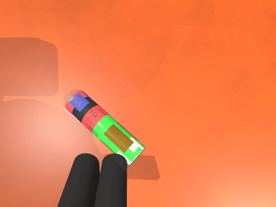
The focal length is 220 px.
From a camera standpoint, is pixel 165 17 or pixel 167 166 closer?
pixel 167 166

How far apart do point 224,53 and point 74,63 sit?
0.318ft

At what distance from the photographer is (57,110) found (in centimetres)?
13.4

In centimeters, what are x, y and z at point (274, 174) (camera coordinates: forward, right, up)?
(12.1, 7.6, -3.9)

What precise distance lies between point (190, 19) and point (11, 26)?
0.405ft

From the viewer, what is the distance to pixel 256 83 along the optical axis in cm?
13.4

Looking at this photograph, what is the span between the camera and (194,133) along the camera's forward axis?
128mm

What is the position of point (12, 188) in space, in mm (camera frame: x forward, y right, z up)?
(124, -73, -49)

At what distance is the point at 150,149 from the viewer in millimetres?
126

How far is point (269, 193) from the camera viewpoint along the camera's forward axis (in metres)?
0.12

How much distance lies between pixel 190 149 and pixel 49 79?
9.8cm

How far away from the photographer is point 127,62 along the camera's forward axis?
0.14 metres

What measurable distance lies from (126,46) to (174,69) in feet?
0.12

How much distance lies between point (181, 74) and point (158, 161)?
55mm

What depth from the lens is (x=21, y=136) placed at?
131mm

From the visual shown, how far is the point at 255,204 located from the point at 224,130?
41 millimetres

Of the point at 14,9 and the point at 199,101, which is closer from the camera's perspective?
the point at 199,101

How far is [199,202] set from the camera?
0.389 ft

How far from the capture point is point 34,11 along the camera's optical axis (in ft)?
0.50

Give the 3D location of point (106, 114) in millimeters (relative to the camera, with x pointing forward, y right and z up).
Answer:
(121, -18, -6)
